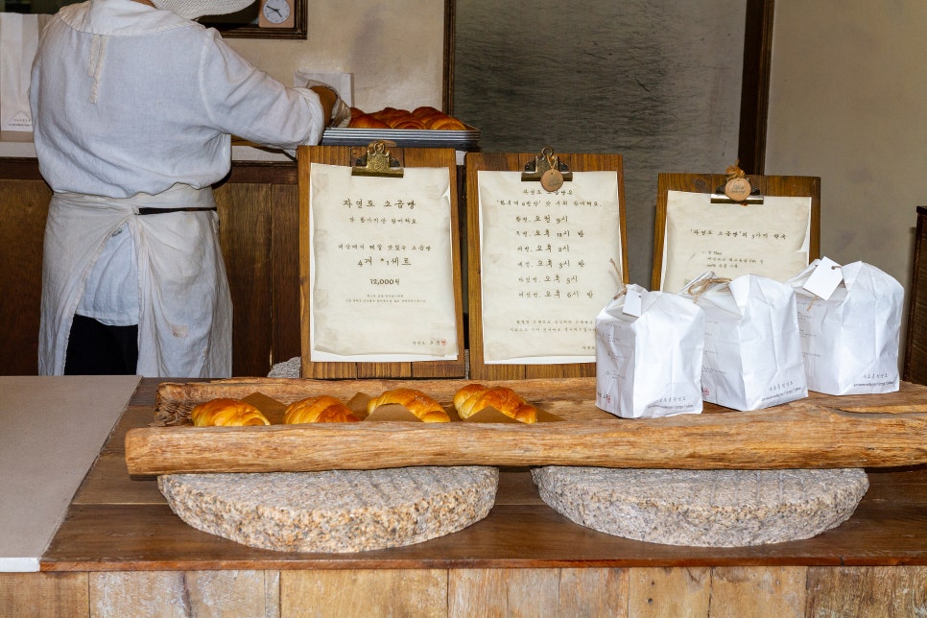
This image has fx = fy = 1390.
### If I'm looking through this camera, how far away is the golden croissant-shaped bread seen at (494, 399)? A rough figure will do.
2.5 meters, roughly.

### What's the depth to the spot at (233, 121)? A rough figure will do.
It's roughly 3.3 meters from the lens.

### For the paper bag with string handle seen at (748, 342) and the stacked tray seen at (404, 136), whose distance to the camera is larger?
The stacked tray, it's more distant.

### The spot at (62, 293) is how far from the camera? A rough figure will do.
Somewhere near 3.5 meters.

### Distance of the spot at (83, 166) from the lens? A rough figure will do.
It's about 3.4 meters away.

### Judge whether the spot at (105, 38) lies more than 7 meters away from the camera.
no

